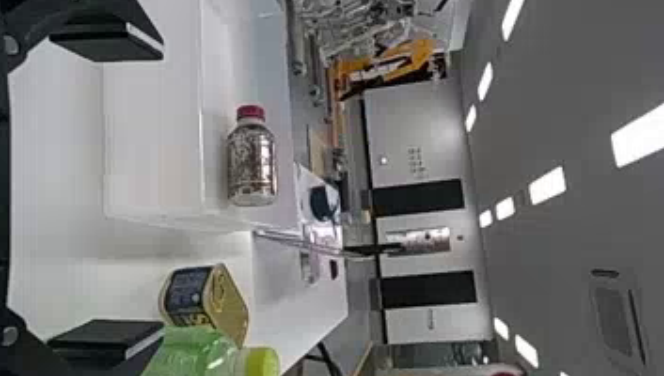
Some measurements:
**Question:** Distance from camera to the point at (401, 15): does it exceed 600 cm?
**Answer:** No.

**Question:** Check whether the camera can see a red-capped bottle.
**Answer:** Yes.

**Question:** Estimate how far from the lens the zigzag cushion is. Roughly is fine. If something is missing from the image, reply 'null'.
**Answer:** null

